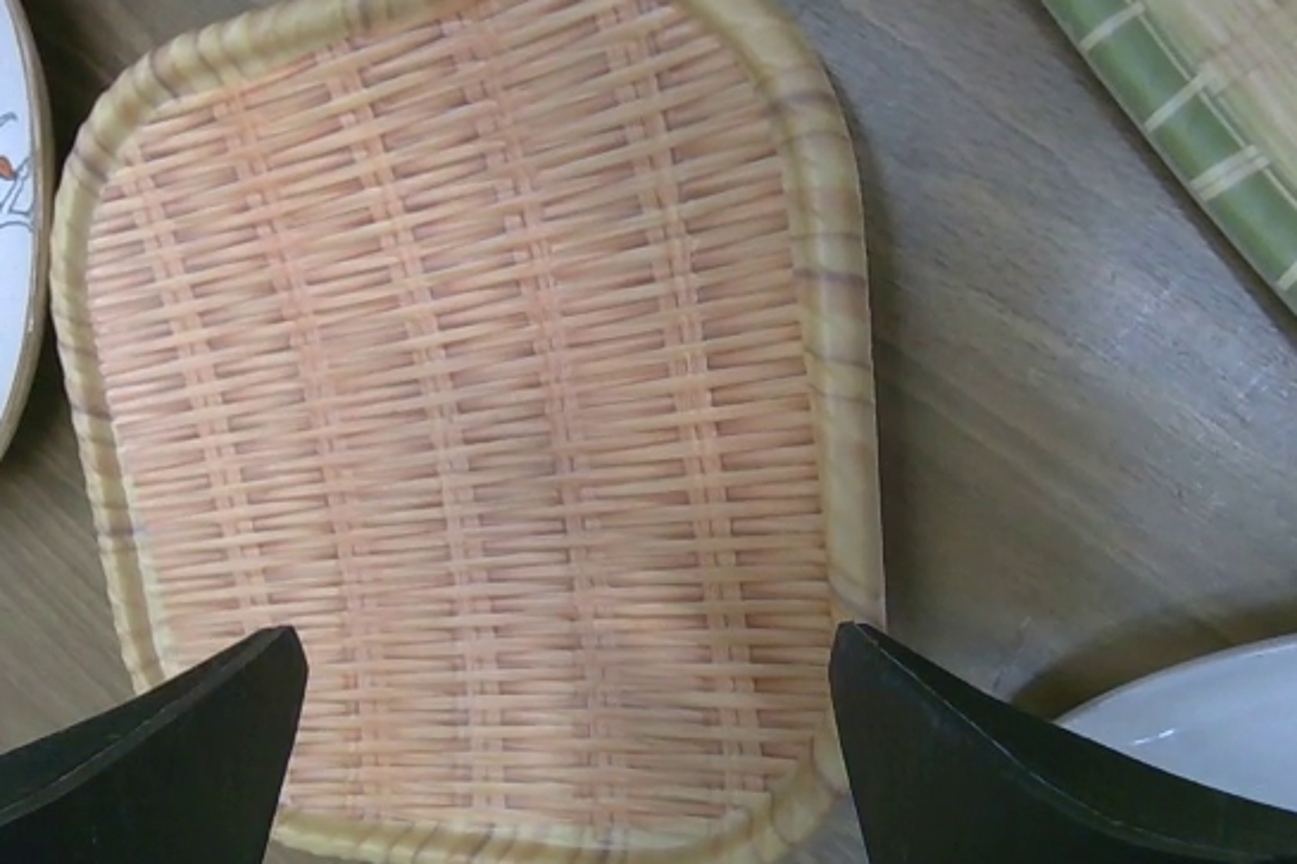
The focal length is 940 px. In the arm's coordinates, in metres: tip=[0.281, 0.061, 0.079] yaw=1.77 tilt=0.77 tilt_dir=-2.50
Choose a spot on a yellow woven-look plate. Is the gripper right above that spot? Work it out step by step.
Yellow woven-look plate: pixel (462, 279)
Spot straight below the gripper: (668, 569)
Error right in the image ≈ -0.048 m
Error up in the image ≈ 0.062 m
Image right, in the arm's axes = (cos(yaw), sin(yaw)) = (cos(1.77), sin(1.77)) = (-0.198, 0.980)
Image up, in the arm's axes = (-sin(yaw), cos(yaw)) = (-0.980, -0.198)
Move = error right × image right + error up × image up = -0.048 × (-0.198, 0.980) + 0.062 × (-0.980, -0.198) = (-0.051, -0.059) m
Goal = tip + move = (0.281, 0.061) + (-0.051, -0.059) = (0.230, 0.002) m
Length of the move = √((-0.051)² + (-0.059)²) = 0.078 m
Lined up (within 0.02 m)? 0.078 ≥ 0.02, so no
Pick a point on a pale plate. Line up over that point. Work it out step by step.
Pale plate: pixel (1255, 720)
Spot straight below the gripper: (668, 569)
Error right in the image ≈ 0.109 m
Error up in the image ≈ -0.019 m
Image right, in the arm's axes = (cos(yaw), sin(yaw)) = (cos(1.77), sin(1.77)) = (-0.198, 0.980)
Image up, in the arm's axes = (-sin(yaw), cos(yaw)) = (-0.980, -0.198)
Move = error right × image right + error up × image up = 0.109 × (-0.198, 0.980) + (-0.019) × (-0.980, -0.198) = (-0.003, 0.111) m
Goal = tip + move = (0.281, 0.061) + (-0.003, 0.111) = (0.278, 0.172) m
Length of the move = √((-0.003)² + 0.111²) = 0.111 m
Lined up to begin with (within 0.02 m)? 0.111 ≥ 0.02, so no
